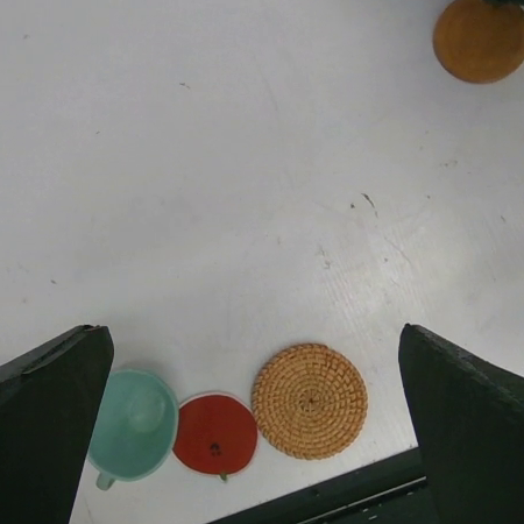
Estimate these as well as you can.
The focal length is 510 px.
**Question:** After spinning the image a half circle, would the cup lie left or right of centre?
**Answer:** Right.

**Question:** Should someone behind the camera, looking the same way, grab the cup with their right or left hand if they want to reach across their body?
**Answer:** Right.

